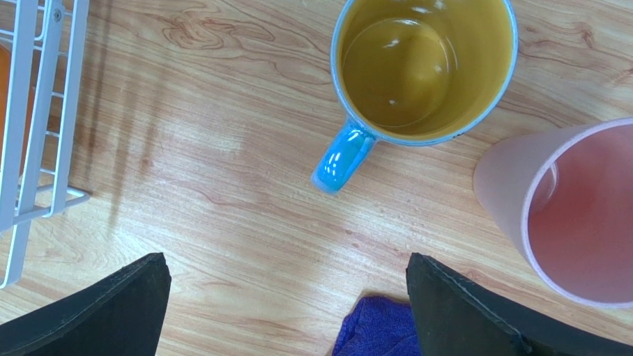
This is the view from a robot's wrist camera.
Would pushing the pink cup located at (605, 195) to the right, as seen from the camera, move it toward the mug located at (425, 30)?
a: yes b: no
b

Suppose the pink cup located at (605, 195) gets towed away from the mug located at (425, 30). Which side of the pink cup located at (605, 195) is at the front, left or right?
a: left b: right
b

